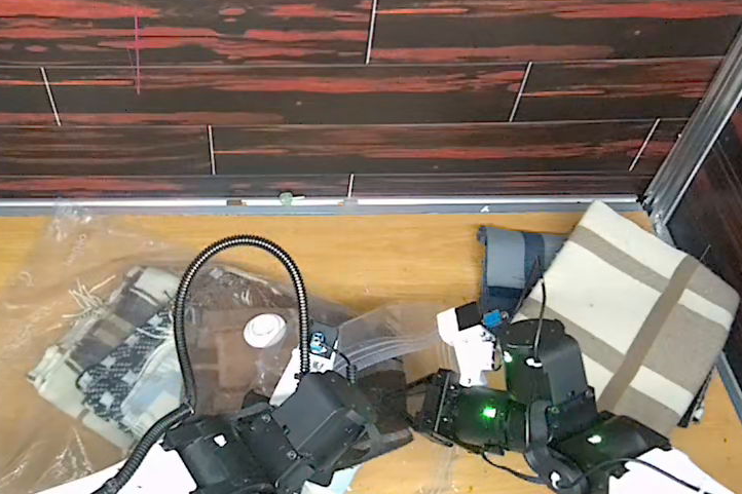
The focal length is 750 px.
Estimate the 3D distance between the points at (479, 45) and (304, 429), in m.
0.674
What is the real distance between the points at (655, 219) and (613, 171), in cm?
12.2
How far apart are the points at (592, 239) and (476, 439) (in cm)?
48.6
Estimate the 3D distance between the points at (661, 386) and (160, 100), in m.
0.775
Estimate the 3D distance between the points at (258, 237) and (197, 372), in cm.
30.4
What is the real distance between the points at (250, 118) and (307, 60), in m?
0.146
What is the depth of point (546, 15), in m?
0.977
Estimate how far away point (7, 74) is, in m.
1.052
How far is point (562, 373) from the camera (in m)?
0.638
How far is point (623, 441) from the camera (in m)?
0.610
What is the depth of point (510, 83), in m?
1.071
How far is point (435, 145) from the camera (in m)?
1.171
